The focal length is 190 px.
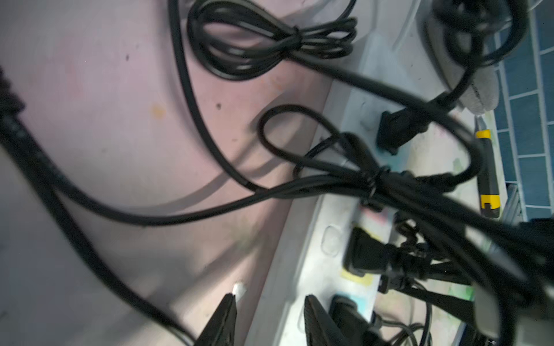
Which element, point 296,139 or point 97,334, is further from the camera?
point 296,139

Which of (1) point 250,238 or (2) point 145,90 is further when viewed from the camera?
(1) point 250,238

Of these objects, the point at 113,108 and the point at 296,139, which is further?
the point at 296,139

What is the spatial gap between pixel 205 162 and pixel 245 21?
79 mm

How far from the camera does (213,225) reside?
11.0 cm

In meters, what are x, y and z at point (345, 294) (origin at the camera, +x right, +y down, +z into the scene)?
(0.047, 0.065, 0.122)

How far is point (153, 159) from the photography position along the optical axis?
9.5 centimetres

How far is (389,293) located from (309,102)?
0.188m

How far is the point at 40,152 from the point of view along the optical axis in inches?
3.00

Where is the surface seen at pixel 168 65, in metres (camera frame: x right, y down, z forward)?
(-0.051, -0.057, 0.098)

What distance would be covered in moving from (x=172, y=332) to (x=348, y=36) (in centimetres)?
20.4

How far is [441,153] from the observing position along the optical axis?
24.8 centimetres

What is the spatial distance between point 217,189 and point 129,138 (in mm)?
47

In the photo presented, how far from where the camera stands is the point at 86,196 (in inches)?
3.26

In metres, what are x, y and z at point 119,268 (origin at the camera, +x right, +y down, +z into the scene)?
(-0.070, 0.036, 0.089)

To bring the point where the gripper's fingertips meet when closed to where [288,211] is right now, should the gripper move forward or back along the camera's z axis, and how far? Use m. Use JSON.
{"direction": "forward", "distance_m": 0.039}

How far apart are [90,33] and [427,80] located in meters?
0.302

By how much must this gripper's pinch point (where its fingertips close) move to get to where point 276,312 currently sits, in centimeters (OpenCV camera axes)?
(0.3, 1.6, 1.3)

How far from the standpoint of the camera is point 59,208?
0.078 meters

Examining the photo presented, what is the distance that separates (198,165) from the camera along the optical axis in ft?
0.346

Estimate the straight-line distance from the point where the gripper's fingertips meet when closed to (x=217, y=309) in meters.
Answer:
0.027

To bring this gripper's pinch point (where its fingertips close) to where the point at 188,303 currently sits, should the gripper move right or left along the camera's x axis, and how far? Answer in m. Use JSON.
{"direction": "left", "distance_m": 0.044}

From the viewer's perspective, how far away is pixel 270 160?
4.98 inches

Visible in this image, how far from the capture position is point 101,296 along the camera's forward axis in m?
0.086

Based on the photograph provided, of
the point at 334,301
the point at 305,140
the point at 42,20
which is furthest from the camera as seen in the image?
the point at 305,140

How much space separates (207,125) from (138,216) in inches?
2.14

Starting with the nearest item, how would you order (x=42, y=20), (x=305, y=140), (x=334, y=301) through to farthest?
(x=42, y=20)
(x=334, y=301)
(x=305, y=140)
